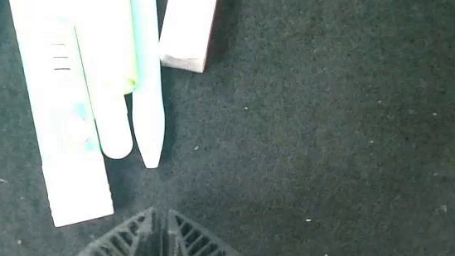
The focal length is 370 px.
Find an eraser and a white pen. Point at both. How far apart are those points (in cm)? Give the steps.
Eraser: pixel (188, 18), depth ≈ 13.4 cm
White pen: pixel (148, 105), depth ≈ 13.6 cm
Gap in the image plane ≈ 3.4 cm
Depth gap = 13.6 − 13.4 = 0.2 cm
Total distance = √(gap in the image plane² + depth gap²) = √(3.4² + 0.2²) = 3.4 cm
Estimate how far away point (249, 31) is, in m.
0.142
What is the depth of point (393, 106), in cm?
13.9
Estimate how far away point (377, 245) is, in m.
0.138
